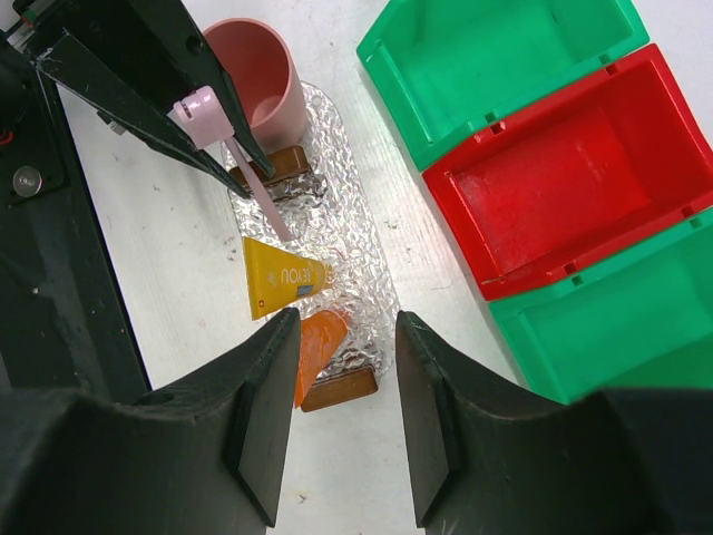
In the photo, the yellow toothpaste tube is found to the left of the gripper.
To center on the pink cup, the arm must translate left.
